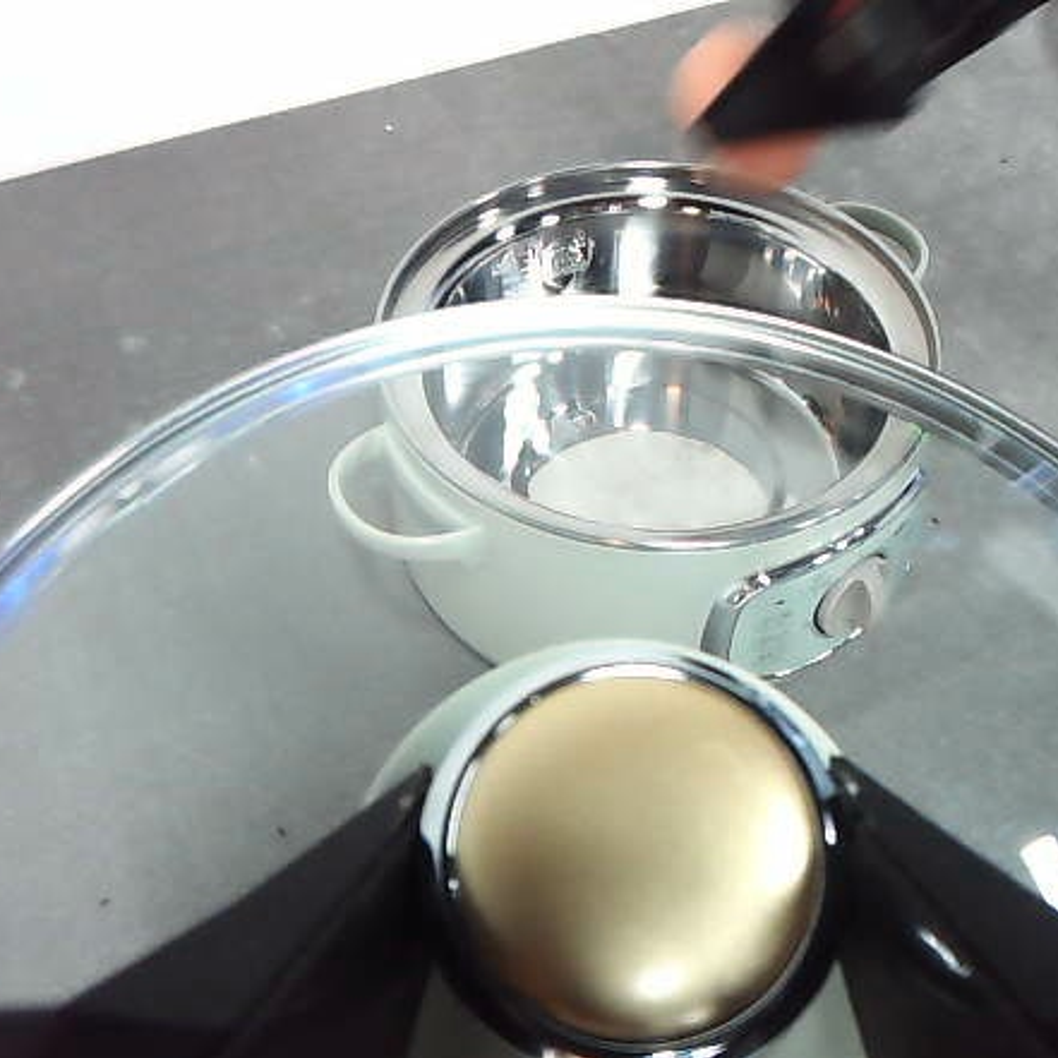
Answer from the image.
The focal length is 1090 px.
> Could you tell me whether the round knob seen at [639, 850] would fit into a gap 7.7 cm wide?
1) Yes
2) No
1
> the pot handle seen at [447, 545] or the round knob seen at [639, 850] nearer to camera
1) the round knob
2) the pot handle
1
